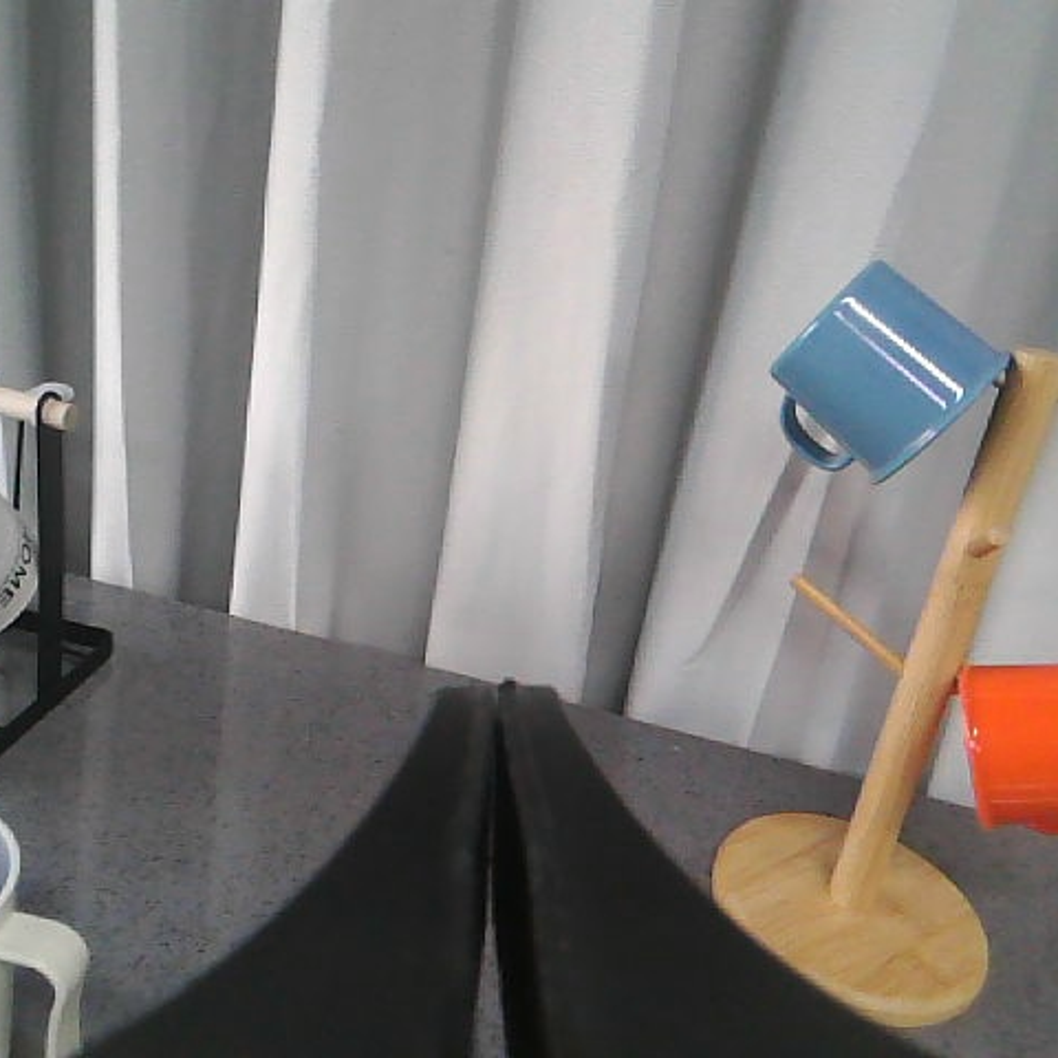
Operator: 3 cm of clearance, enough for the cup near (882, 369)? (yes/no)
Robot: No.
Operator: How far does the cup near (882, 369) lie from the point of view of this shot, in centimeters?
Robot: 42.8 cm.
